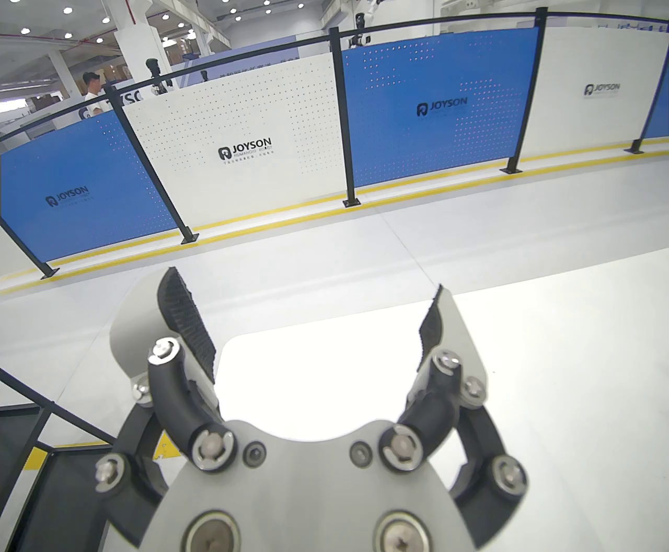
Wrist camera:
<question>distance camera pixel <262, 81>
Options: 5.1 ft | 9.6 ft | 17.9 ft</question>
<answer>5.1 ft</answer>
<question>distance camera pixel <354, 43>
Options: 5.0 ft | 2.4 ft | 3.4 ft</question>
<answer>5.0 ft</answer>
<question>distance camera pixel <269, 54>
Options: 2.7 ft | 4.9 ft | 16.5 ft | 9.0 ft</question>
<answer>4.9 ft</answer>
<question>distance camera pixel <367, 142>
Options: 2.2 ft | 10.2 ft | 3.6 ft | 6.1 ft</question>
<answer>6.1 ft</answer>
<question>distance camera pixel <504, 318>
Options: 1.3 ft | 0.7 ft</question>
<answer>1.3 ft</answer>
<question>distance camera pixel <547, 507>
Options: 0.4 ft | 0.3 ft | 0.7 ft</question>
<answer>0.7 ft</answer>
<question>Quick check: how far is pixel <354, 43> from pixel <91, 332>?
Options: 2.9 ft | 1.8 ft | 4.9 ft | 8.3 ft</question>
<answer>8.3 ft</answer>
